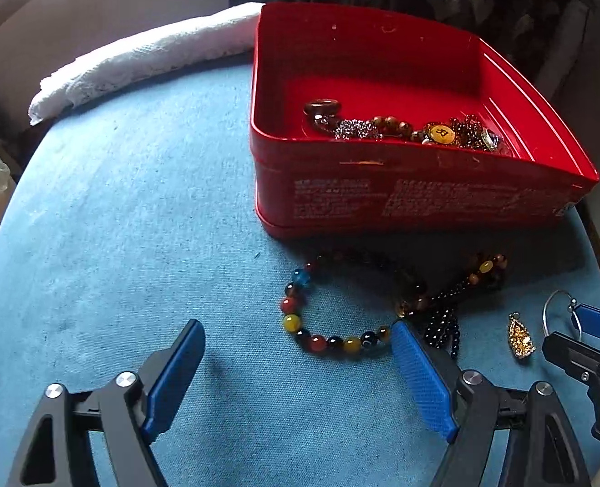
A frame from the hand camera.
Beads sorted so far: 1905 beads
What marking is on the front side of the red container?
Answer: Small, pale printed text
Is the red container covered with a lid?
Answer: No, it is open.
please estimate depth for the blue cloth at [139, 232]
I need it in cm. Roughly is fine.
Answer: 15 cm
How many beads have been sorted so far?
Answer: So far, 1905 beads have been sorted.
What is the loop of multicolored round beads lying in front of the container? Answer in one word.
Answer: Bracelet
